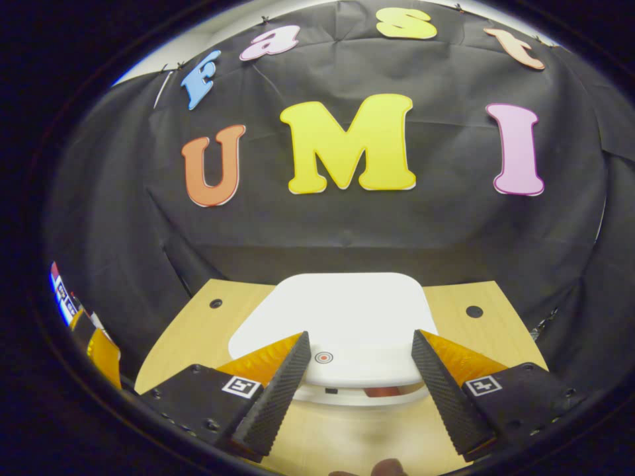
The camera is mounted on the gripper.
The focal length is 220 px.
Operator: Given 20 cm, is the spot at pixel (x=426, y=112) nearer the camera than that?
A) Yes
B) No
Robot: B)
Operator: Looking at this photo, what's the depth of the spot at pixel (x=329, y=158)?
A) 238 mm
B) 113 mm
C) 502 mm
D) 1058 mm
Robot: C)
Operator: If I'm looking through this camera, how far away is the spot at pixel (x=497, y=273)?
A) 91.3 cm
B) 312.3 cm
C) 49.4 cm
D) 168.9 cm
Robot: C)
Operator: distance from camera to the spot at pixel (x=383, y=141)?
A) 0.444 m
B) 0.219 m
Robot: A)
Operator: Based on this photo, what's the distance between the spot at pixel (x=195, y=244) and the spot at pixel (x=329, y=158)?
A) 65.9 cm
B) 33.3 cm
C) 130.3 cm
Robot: A)
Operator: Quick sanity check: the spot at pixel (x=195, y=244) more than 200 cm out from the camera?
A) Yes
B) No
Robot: B)
